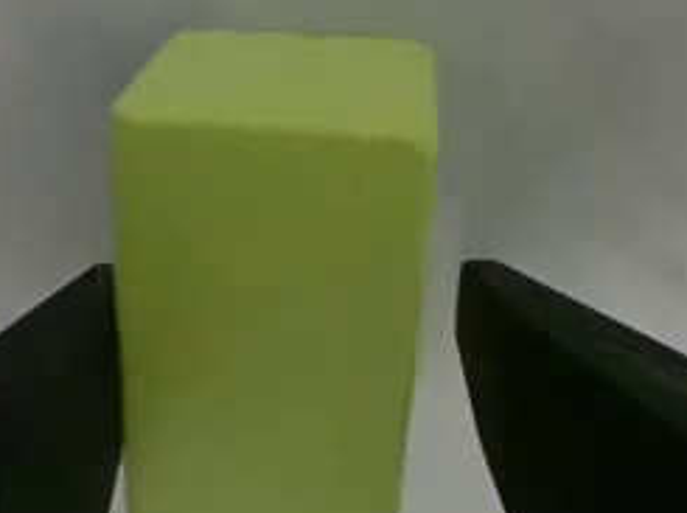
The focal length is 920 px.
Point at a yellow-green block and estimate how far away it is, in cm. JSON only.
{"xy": [270, 121], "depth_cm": 8.6}
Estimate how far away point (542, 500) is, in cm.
8.8
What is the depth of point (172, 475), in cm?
9.8
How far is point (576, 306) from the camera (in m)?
0.094
